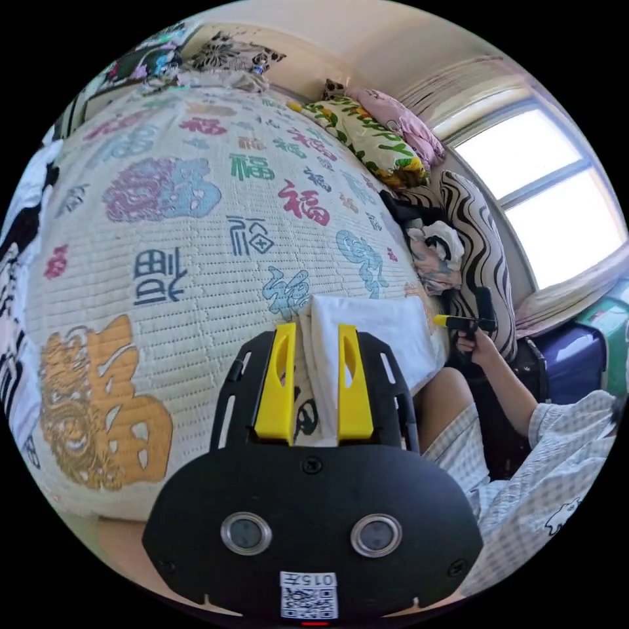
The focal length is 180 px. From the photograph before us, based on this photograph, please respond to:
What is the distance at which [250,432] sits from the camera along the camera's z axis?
60mm

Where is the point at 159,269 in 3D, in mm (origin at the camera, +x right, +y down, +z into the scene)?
(-159, -53, 141)

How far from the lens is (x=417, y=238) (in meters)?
0.55

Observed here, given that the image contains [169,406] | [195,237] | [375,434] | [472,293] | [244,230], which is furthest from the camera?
[472,293]

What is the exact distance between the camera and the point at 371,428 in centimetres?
6.1

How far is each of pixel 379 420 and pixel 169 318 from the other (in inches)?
7.28

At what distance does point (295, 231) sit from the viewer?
0.26 meters

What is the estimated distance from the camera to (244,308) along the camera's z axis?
18.6cm

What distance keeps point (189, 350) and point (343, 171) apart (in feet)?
2.06

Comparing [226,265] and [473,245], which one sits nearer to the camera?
[226,265]

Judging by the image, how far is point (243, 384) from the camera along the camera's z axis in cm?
7.8

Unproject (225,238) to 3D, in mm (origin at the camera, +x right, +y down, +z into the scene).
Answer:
(-110, -100, 191)

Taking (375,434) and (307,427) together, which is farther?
(307,427)

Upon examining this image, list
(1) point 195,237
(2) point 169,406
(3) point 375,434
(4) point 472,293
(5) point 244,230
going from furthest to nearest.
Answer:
(4) point 472,293
(5) point 244,230
(1) point 195,237
(2) point 169,406
(3) point 375,434

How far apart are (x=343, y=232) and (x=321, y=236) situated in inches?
2.62

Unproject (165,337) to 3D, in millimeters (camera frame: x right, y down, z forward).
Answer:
(-138, 14, 134)

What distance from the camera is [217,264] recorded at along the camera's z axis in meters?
0.18

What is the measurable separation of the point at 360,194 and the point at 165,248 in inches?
20.85

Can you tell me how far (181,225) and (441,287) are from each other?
2.227ft

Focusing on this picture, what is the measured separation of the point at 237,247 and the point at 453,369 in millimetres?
591

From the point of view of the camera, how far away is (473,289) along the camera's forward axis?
48.1 centimetres

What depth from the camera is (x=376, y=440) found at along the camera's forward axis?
58 millimetres

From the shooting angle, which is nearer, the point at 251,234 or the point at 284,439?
the point at 284,439
